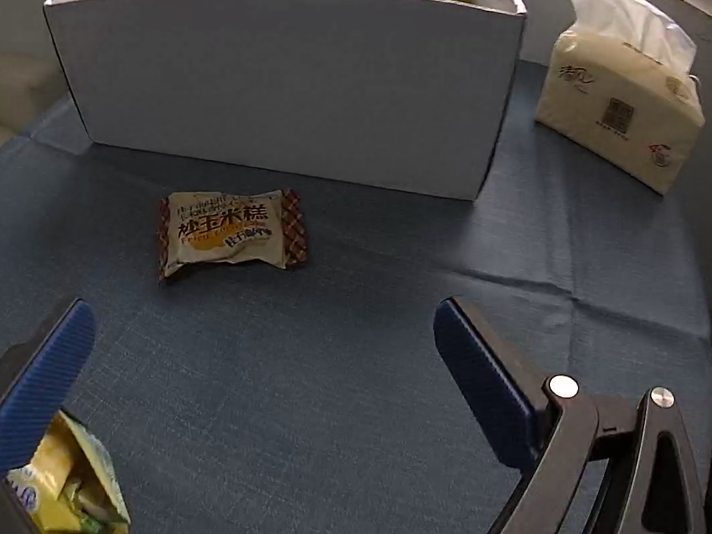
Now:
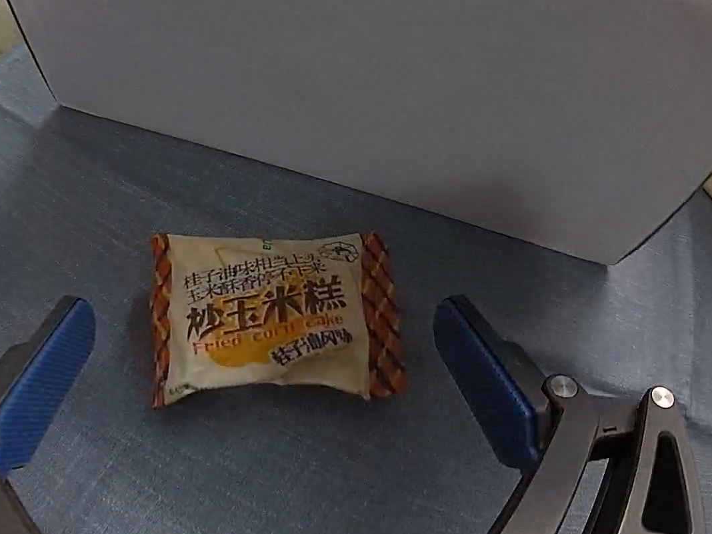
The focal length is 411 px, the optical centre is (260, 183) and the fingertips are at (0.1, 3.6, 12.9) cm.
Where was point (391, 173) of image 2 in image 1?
[311, 161]
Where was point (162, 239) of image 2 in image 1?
[165, 199]
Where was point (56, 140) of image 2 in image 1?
[93, 161]
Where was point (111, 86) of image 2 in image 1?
[131, 123]
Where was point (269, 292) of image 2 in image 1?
[223, 212]
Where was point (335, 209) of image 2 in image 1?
[272, 181]
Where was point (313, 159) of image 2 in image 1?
[260, 158]
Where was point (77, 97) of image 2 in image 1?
[106, 136]
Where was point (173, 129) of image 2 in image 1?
[170, 150]
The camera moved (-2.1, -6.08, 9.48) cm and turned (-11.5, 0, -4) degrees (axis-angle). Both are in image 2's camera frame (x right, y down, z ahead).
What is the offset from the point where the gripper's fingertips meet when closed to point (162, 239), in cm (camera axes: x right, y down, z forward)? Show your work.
In image 1: (165, 199)
Lens distortion: small
With the camera's turn undone = (165, 199) rotated by (11.5, 0, 4) degrees = (166, 109)
Shift in y = 109 − 239 = -130 px
Pixels from centre = 109 − 183 = -74 px
Depth = (focal length × move down − pixels from centre × move ahead) / shift = (411 × (-6.08) − (-74) × 9.48) / (-130) = (-2498.88 − (-701.52)) / (-130) = -1797.36 / (-130) = 13.8 cm
Right of the camera = (x − centre x) × depth / focal length = (162 − 260) × 13.8 / 411 = -3.3 cm
Down from the camera = (y − centre y) × depth / focal length = (239 − 183) × 13.8 / 411 = 1.9 cm
Offset = (right, down, depth) − fingertips = (-3.3, 1.9, 13.8) − (0.1, 3.6, 12.9) = (-3.4, -1.7, 0.9) cm
Is that point where the fingertips would close? maybe
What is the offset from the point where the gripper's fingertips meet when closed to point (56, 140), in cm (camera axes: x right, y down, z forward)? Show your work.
In image 1: (93, 161)
Lens distortion: large, but it has little effect on this depth
With the camera's turn undone = (93, 161) rotated by (11.5, 0, 4) degrees = (92, 64)
Shift in y = 64 − 140 = -76 px
Pixels from centre = 64 − 183 = -119 px
Depth = (focal length × move down − pixels from centre × move ahead) / shift = (411 × (-6.08) − (-119) × 9.48) / (-76) = (-2498.88 − (-1128.12)) / (-76) = -1370.76 / (-76) = 18.0 cm
Right of the camera ≈ -9.9 cm
Down from the camera ≈ -2.1 cm
Offset = (right, down, depth) − fingertips = (-9.9, -2.1, 18.0) − (0.1, 3.6, 12.9) = (-10.0, -5.7, 5.1) cm
Is that point where the fingertips would close? no
